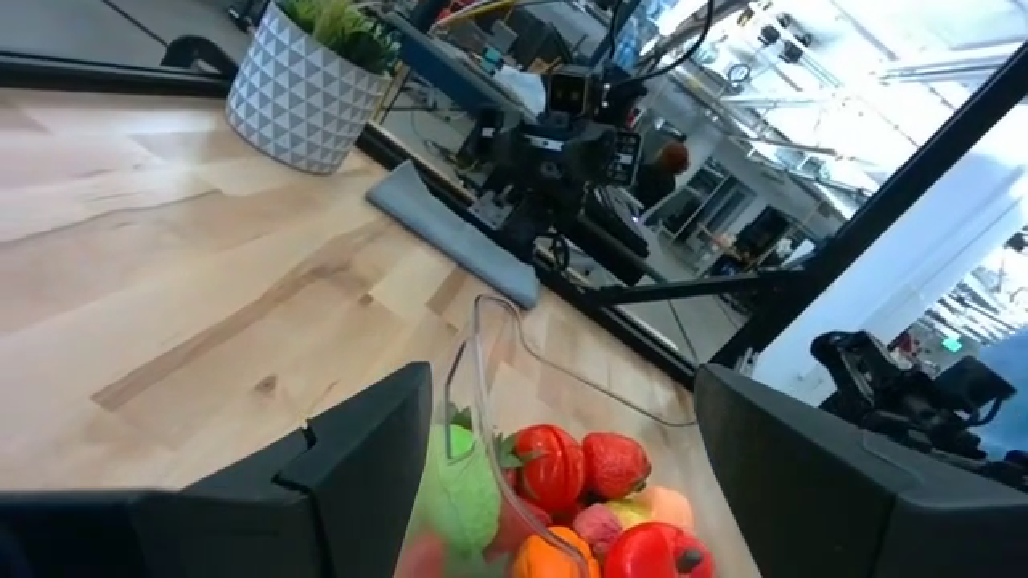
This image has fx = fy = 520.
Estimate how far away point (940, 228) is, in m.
3.28
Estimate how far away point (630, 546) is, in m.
0.26
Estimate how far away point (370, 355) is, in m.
0.31
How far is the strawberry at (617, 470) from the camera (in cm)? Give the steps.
Real size ~ 3.8 cm
Endpoints: (617, 434), (617, 498)
Size in pixels = 498 - 434 = 64 px
Distance = focal length * real size / size in pixels = 520 * 3.8 / 64 = 30.9 cm
